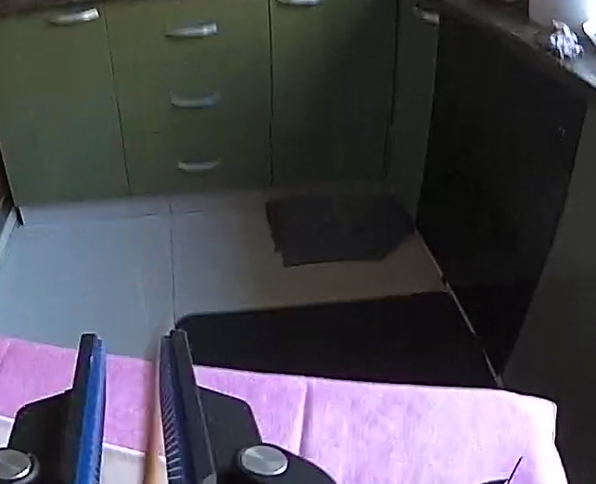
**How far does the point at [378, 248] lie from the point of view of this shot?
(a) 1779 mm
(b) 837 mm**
(a) 1779 mm

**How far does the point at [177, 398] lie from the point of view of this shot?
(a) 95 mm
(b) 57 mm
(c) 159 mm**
(a) 95 mm

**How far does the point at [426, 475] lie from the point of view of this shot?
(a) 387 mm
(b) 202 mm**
(a) 387 mm

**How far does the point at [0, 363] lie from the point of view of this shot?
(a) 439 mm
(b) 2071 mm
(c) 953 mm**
(a) 439 mm

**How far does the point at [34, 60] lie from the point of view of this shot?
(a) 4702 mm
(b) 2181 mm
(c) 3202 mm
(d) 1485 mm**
(d) 1485 mm

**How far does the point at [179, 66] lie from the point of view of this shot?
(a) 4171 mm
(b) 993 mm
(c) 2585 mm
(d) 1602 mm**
(d) 1602 mm

